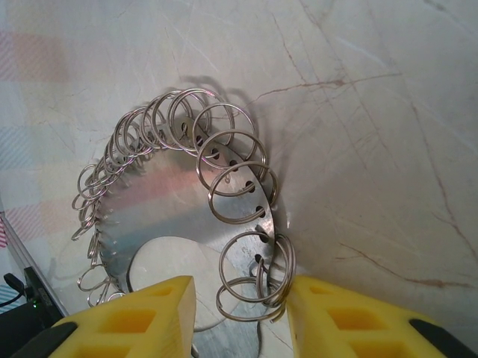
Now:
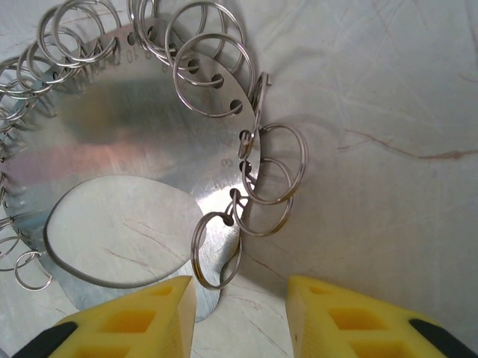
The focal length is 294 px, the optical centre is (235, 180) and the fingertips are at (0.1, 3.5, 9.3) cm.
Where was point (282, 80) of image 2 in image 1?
[287, 194]
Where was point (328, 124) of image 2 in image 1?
[326, 237]
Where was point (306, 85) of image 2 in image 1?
[305, 201]
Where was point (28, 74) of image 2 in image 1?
[109, 158]
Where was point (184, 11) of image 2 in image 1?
[208, 110]
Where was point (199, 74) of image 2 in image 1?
[220, 159]
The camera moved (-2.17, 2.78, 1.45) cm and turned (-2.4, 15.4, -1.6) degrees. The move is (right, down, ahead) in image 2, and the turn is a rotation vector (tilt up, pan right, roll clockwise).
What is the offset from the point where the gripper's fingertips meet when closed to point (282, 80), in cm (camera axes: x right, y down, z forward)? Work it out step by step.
Match in image 1: (287, 194)
Lens distortion: small
Without the rotation = (287, 194) rotated by (2.4, -15.4, 1.6) degrees = (207, 182)
Disparity in y = 182 − 80 = 102 px
Pixels from centre = 182 − 180 = 2 px
Depth = (focal length × move down − pixels from centre × move ahead) ÷ disparity = (294 × 2.78 − 2 × 1.45) ÷ 102 = (817.32 − 2.9) ÷ 102 = 814.42 ÷ 102 = 8.0 cm
Right of the camera = (x − centre x) × depth ÷ focal length = (282 − 235) × 8.0 ÷ 294 = 1.3 cm
Down from the camera = (y − centre y) × depth ÷ focal length = (80 − 180) × 8.0 ÷ 294 = -2.7 cm
Offset = (right, down, depth) − fingertips = (1.3, -2.7, 8.0) − (0.1, 3.5, 9.3) = (1.2, -6.2, -1.3) cm
Would the fingertips close on that exact spot? no
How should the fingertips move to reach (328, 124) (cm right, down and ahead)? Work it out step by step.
Match in image 1: (326, 237)
Lens distortion: small
Without the rotation = (326, 237) rotated by (2.4, -15.4, 1.6) degrees = (243, 223)
Disparity in y = 223 − 124 = 99 px
Pixels from centre = 223 − 180 = 43 px
Depth = (focal length × move down − pixels from centre × move ahead) ÷ disparity = (294 × 2.78 − 43 × 1.45) ÷ 99 = (817.32 − 62.35) ÷ 99 = 754.97 ÷ 99 = 7.6 cm
Right of the camera = (x − centre x) × depth ÷ focal length = (328 − 235) × 7.6 ÷ 294 = 2.4 cm
Down from the camera = (y − centre y) × depth ÷ focal length = (124 − 180) × 7.6 ÷ 294 = -1.4 cm
Offset = (right, down, depth) − fingertips = (2.4, -1.4, 7.6) − (0.1, 3.5, 9.3) = (2.3, -4.9, -1.7) cm
Would the fingertips close on that exact spot? no
